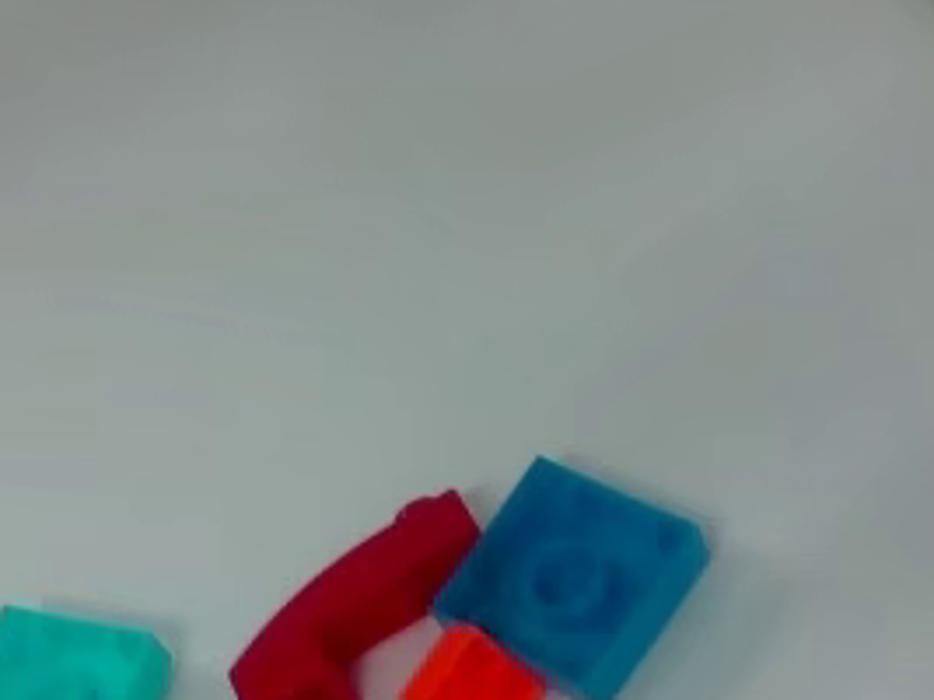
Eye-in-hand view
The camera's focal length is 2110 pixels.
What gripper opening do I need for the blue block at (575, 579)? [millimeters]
Around 33 mm
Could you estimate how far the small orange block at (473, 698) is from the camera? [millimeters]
Around 330 mm
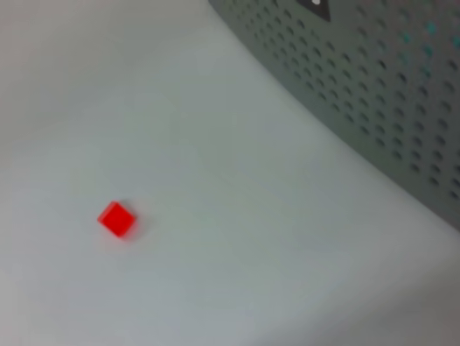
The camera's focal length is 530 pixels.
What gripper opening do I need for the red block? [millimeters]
Around 19 mm
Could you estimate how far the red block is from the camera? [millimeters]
Around 317 mm
